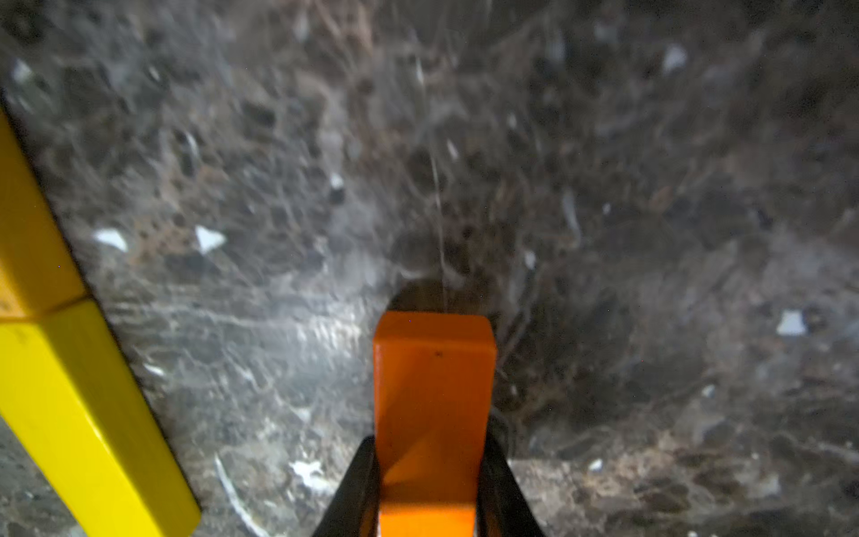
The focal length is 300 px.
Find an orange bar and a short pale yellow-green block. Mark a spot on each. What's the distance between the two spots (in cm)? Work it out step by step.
Orange bar: at (434, 351), depth ~ 7.0 cm
Short pale yellow-green block: at (73, 405), depth ~ 8.3 cm
Difference across the image ~ 10.2 cm
Depth difference = 8.3 - 7.0 = 1.3 cm
Total distance = sqrt(difference across the image**2 + depth difference**2) = sqrt(10.2**2 + 1.3**2) = 10.3 cm
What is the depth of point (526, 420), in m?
0.092
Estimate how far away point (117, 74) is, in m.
0.067
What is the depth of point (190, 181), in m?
0.074
